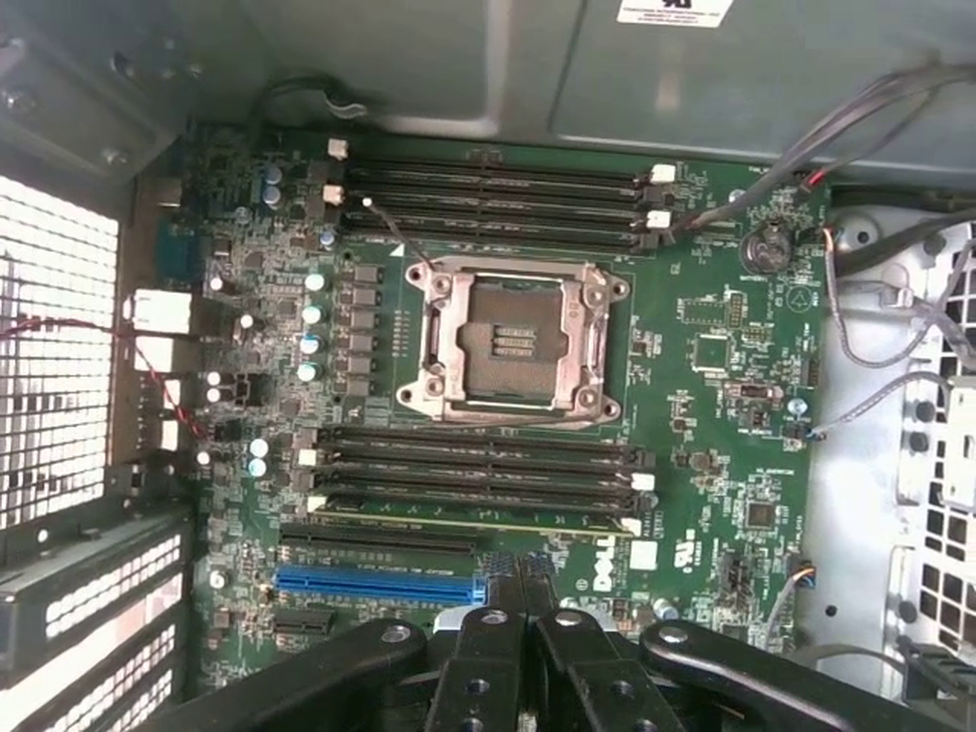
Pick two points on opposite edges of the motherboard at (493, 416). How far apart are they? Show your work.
Real span: about 28.5 cm
Edge pixels: (199, 409), (811, 424)
Span in pixels = sqrt((811 - 199)^2 + (424 - 409)^2) = 612 px
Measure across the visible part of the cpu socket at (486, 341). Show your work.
Real span: about 8.3 cm
Edge pixels: (422, 337), (604, 349)
Span in pixels = sqrt((604 - 422)^2 + (349 - 337)^2) = 182 px
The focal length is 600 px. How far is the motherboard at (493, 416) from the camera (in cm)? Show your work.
Distance from the camera = focal length * real span / span in pixels = 600 * 28.5 / 612 = 27.9 cm
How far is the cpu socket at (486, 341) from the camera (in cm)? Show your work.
Distance from the camera = focal length * real span / span in pixels = 600 * 8.3 / 182 = 27.4 cm
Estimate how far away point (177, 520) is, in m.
0.27
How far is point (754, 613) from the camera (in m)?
0.28
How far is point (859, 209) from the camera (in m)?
0.29
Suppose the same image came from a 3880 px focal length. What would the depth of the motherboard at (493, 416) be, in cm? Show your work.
Distance from the camera = focal length * real span / span in pixels = 3880 * 28.5 / 612 = 180.7 cm
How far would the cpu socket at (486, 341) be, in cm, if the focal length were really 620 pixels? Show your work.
Distance from the camera = focal length * real span / span in pixels = 620 * 8.3 / 182 = 28.3 cm
